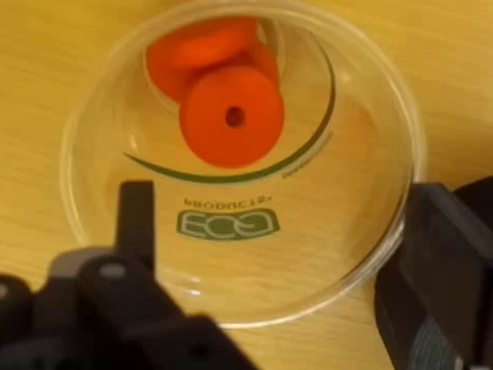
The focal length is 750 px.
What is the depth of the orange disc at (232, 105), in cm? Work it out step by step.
Actual span ≈ 3.7 cm
Endpoints: (232, 65), (232, 168)
Span in the image = 168 - 65 = 103 px
Distance = focal length * actual span / span in the image = 750 * 3.7 / 103 = 26.9 cm
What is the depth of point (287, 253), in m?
0.228
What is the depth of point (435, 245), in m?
0.151
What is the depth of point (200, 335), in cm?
9.9
